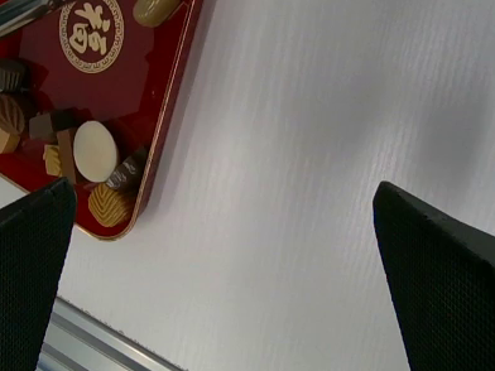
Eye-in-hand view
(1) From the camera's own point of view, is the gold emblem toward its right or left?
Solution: left
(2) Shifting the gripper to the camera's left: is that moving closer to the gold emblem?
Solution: yes
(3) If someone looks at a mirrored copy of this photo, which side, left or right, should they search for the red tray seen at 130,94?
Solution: right
